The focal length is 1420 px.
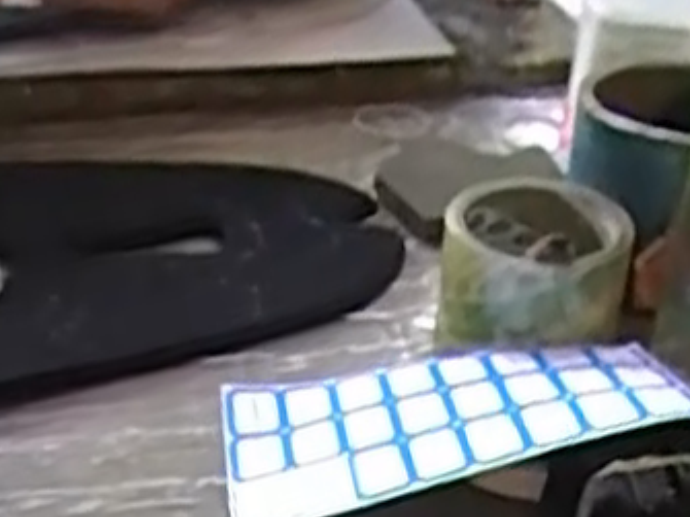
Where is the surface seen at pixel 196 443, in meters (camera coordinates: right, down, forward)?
(-0.065, 0.082, 0.627)

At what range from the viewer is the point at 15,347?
26.22 inches

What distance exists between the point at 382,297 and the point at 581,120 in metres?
0.14

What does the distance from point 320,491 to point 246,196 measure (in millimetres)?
260

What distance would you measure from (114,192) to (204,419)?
0.21 metres

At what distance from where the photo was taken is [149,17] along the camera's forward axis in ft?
3.23

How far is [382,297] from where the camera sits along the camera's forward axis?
28.77 inches

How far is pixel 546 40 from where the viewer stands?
1.04 m

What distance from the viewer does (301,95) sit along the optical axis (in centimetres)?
92.9

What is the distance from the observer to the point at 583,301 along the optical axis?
674 millimetres

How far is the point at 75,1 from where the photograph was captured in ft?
3.25

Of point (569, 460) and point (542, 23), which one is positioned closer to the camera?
point (569, 460)

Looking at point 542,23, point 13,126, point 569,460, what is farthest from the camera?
point 542,23

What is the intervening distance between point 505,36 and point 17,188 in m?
0.39

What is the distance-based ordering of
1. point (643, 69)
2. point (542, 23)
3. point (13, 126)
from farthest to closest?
point (542, 23) → point (13, 126) → point (643, 69)

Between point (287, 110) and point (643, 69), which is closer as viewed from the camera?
point (643, 69)

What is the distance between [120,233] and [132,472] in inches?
7.65

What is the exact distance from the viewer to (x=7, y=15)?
966mm

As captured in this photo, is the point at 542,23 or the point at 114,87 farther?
the point at 542,23

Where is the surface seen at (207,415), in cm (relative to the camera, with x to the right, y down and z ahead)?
(-6.3, 7.1, 64.7)

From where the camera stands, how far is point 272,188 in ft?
2.68

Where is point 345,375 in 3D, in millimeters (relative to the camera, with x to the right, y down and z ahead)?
(0, 56, 672)

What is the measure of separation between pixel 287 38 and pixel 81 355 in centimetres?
35.9
